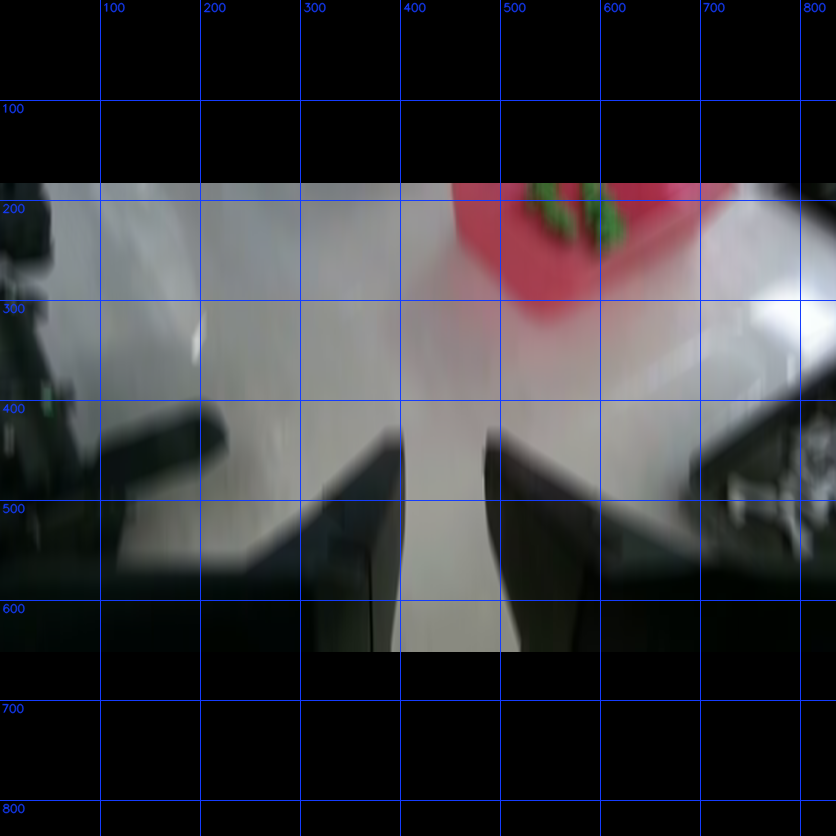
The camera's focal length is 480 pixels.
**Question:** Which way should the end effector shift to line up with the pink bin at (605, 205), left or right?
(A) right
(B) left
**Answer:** A

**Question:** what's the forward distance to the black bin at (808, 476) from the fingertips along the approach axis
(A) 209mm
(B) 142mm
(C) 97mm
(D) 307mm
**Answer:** B

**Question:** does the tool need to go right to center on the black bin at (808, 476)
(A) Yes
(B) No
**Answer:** A

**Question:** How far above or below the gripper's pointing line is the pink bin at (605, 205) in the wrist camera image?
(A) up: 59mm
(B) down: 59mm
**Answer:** A

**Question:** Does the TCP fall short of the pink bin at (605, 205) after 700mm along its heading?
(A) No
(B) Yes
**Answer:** A

